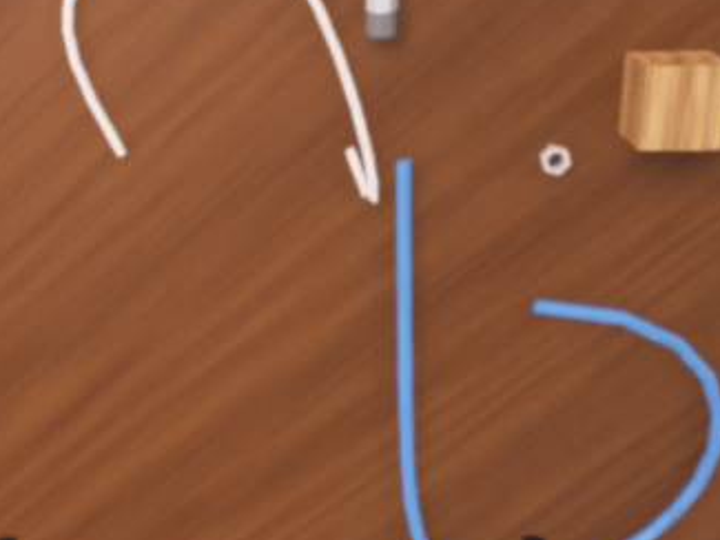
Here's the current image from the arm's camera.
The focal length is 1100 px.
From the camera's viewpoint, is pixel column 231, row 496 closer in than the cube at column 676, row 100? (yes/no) No.
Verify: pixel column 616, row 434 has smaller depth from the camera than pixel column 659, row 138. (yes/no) No.
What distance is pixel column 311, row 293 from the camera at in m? 0.440 m.
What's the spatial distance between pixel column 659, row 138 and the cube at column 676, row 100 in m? 0.014 m.
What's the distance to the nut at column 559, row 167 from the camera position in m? 0.421 m.
